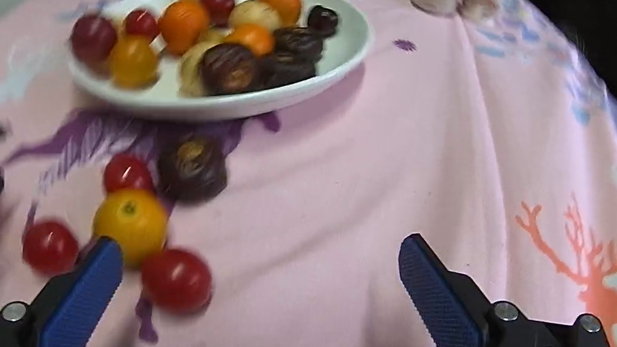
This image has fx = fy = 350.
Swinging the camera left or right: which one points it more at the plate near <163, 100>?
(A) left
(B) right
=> (A)
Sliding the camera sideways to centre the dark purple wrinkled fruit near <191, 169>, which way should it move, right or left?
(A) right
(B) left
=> (B)
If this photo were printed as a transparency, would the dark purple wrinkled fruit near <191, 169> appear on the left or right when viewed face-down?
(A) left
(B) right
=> (B)
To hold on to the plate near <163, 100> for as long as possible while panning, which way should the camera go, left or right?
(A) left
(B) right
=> (A)
